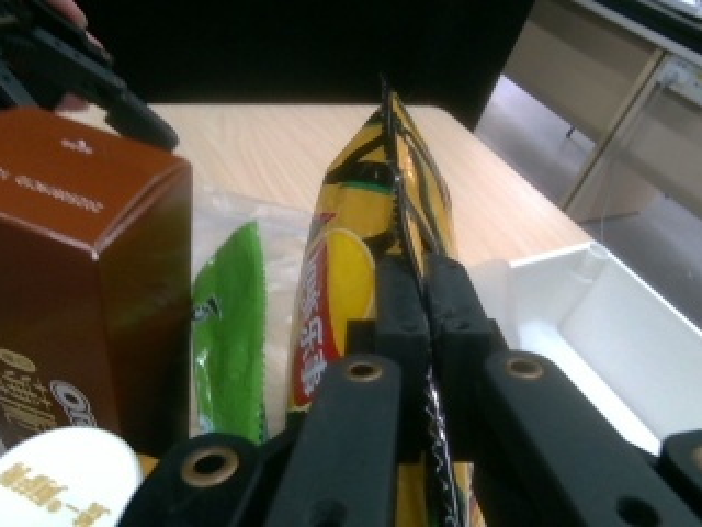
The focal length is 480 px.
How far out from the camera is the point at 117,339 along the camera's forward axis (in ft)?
0.439

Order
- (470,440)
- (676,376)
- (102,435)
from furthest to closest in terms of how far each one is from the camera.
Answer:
(676,376), (102,435), (470,440)

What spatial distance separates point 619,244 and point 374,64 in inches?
46.24

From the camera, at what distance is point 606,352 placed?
37.1 centimetres

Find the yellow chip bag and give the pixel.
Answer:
(347,251)

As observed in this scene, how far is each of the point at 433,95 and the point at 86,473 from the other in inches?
63.01

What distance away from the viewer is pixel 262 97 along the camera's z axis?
134.4 centimetres

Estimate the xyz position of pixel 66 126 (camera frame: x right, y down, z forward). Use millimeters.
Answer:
(-81, -39, 140)

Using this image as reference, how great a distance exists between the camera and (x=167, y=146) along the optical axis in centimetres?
29.4

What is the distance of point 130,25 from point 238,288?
1114 millimetres

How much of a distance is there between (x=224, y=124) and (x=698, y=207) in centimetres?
147.7

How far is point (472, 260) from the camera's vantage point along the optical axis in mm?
454

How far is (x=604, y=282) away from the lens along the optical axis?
37.0cm

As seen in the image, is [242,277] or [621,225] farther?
[621,225]

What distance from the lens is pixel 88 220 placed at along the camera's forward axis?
115 mm

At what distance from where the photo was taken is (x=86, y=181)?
125 millimetres

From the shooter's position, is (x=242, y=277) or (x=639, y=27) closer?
(x=242, y=277)

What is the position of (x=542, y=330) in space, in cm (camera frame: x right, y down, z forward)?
(16.5, 5.7, 40.1)
